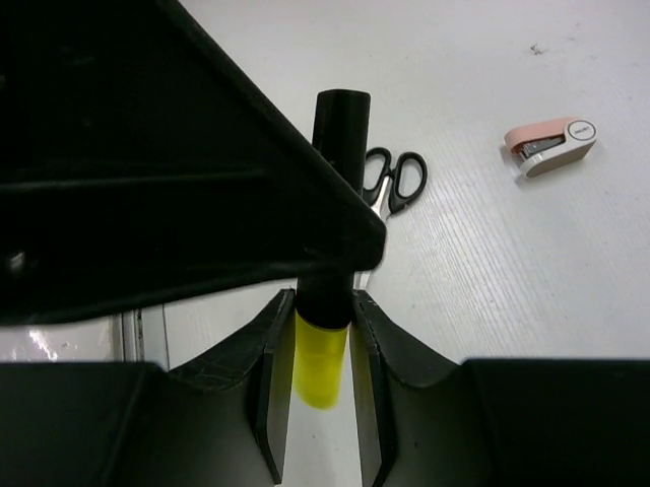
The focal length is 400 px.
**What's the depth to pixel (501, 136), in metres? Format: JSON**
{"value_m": 0.366}

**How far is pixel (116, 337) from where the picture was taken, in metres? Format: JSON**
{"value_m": 0.354}

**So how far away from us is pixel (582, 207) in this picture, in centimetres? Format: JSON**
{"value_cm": 32.8}

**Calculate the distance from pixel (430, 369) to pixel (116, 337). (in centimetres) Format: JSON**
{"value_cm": 35.2}

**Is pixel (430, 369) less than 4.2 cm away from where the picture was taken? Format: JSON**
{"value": false}

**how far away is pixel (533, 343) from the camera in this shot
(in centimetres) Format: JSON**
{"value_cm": 29.6}

